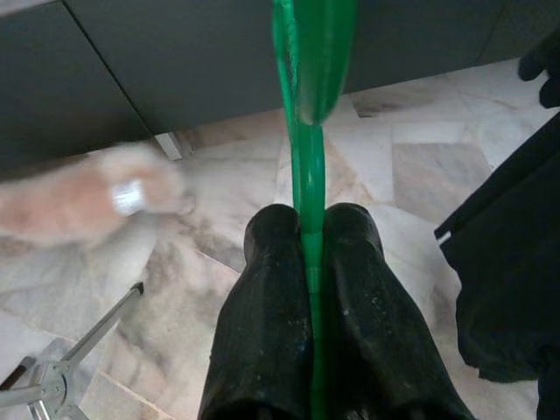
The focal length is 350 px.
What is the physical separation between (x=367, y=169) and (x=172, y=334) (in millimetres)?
625

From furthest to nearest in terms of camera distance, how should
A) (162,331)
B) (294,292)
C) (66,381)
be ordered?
(162,331), (66,381), (294,292)

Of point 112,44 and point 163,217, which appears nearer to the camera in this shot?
point 112,44

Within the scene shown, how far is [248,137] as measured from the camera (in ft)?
3.318

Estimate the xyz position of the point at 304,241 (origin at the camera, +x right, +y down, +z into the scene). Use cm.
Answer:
(0.6, 0.7, 8.5)

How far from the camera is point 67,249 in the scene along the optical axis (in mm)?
917

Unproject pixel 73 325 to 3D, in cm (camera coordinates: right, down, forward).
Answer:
(-49.3, 27.3, 82.8)

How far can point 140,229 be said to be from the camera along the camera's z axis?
3.029 ft

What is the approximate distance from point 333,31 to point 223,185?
896mm

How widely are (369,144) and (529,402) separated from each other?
0.656 metres

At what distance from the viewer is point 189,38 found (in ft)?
1.884

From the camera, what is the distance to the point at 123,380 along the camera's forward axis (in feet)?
2.501

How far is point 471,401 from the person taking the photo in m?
0.673

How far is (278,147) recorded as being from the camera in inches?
38.71

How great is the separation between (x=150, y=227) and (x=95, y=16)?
1.744ft

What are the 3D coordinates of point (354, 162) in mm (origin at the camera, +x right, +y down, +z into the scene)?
(196, -127, 937)

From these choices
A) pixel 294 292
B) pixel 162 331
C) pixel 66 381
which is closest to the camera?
pixel 294 292

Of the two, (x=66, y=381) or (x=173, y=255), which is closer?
(x=66, y=381)

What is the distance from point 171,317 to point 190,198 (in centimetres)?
31.1

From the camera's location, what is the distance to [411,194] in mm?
880

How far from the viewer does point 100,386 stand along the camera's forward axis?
2.499 feet

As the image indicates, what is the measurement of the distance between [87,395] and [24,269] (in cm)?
38.3

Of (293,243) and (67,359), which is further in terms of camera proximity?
(67,359)
